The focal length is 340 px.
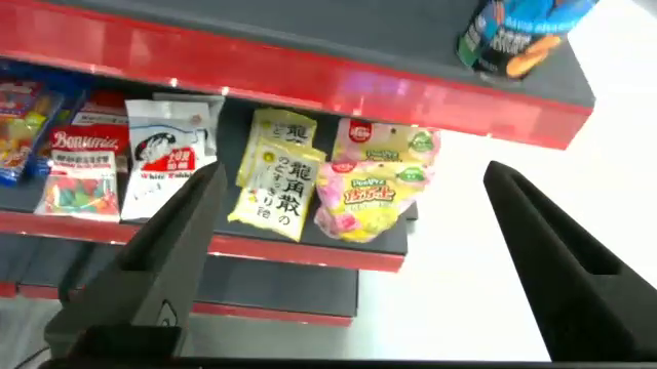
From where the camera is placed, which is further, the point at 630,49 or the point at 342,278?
the point at 630,49

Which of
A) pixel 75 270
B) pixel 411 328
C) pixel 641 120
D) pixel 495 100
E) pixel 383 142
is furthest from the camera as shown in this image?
pixel 641 120

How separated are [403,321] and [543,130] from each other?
1.044 metres

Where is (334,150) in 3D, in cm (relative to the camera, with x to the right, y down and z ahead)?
(0.8, -5.7, 52.7)

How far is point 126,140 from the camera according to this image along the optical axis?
0.595 meters

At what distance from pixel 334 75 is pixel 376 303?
107.5cm

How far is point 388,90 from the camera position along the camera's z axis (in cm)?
25.5

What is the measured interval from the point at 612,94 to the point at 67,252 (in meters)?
2.600

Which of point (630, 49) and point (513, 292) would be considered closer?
point (513, 292)

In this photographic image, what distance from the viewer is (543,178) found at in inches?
62.09

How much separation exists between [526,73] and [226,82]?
0.740ft

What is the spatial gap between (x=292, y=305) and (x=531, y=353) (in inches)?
36.33

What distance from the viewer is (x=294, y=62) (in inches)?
9.40

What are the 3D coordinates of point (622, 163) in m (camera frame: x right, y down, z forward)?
(1.491, -0.121, 1.711)

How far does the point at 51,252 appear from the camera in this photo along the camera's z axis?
34.76 inches

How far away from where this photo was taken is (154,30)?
22.4 centimetres

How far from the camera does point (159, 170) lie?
0.583 meters

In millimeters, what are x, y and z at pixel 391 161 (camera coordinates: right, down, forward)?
(96, -39, 519)

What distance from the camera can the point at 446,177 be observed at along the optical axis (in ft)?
4.726

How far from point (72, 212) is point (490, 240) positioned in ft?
4.515

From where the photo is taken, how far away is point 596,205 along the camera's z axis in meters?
1.586

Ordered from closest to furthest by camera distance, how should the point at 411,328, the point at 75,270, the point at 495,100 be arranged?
the point at 495,100
the point at 75,270
the point at 411,328

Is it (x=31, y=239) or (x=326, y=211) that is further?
(x=31, y=239)
